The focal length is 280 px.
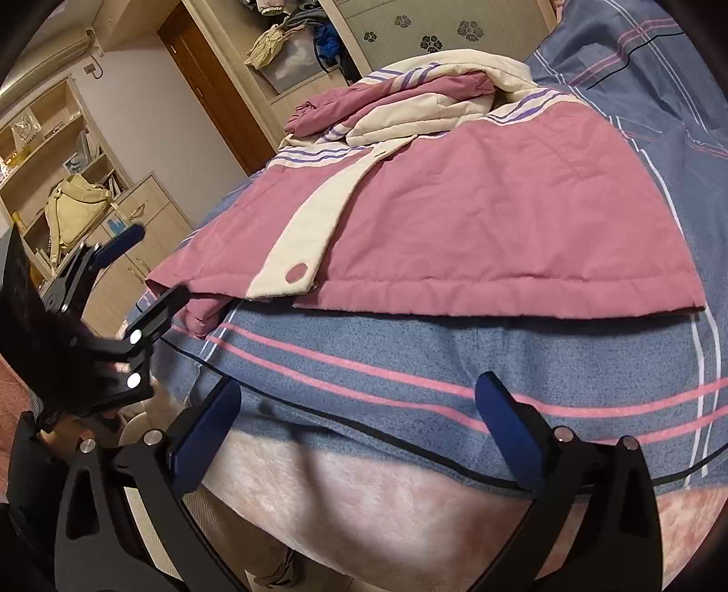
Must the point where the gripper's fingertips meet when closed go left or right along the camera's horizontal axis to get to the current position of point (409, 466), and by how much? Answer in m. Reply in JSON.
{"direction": "right", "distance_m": 0.020}

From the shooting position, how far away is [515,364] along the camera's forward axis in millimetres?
104

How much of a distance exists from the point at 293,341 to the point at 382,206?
0.341 ft

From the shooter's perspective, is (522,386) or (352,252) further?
(352,252)

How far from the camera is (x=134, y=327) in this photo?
0.135 meters

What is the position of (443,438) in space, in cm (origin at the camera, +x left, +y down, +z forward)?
(-3.4, 5.6, 10.0)

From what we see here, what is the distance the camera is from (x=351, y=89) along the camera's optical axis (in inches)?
15.56

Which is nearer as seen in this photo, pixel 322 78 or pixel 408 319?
pixel 408 319

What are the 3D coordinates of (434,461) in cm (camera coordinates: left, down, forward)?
(-3.0, 6.4, 9.4)

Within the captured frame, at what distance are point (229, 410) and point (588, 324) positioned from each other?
160 mm

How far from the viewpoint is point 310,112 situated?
413mm

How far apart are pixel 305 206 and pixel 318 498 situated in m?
0.205

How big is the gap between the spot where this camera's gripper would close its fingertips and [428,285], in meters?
0.053

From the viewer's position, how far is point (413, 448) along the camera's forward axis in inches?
3.92

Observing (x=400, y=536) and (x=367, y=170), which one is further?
(x=367, y=170)

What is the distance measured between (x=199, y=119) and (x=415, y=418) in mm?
2598

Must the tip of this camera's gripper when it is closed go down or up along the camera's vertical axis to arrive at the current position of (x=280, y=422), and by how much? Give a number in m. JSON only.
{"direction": "down", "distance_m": 0.031}

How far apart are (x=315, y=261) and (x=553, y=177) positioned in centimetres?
15.9

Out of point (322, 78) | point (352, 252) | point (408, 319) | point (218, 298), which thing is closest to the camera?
point (408, 319)

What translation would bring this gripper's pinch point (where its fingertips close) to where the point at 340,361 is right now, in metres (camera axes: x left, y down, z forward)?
(0.010, -0.006, 0.006)

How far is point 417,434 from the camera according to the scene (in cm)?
10.3

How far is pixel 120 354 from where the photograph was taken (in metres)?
0.123

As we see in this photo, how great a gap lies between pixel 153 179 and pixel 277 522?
67.27 inches

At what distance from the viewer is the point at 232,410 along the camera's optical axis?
0.100m

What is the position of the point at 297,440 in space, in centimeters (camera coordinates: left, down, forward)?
(3.2, 7.3, 12.9)

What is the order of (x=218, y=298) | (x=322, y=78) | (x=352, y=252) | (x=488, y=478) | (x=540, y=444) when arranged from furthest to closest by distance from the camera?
(x=322, y=78) > (x=218, y=298) > (x=352, y=252) > (x=488, y=478) > (x=540, y=444)

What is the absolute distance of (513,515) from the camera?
71 millimetres
